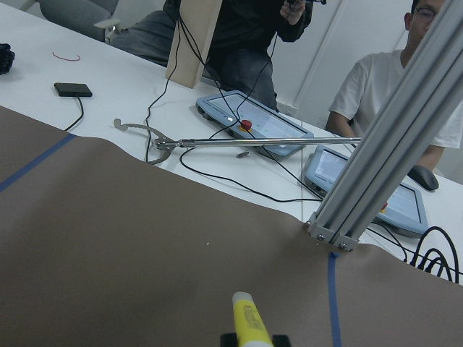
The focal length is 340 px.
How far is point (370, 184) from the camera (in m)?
0.42
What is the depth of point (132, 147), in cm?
70.1
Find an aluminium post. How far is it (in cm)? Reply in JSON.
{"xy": [391, 166], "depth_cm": 40.0}
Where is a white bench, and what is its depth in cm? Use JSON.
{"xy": [109, 80], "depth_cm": 91.2}
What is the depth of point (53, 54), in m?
0.93
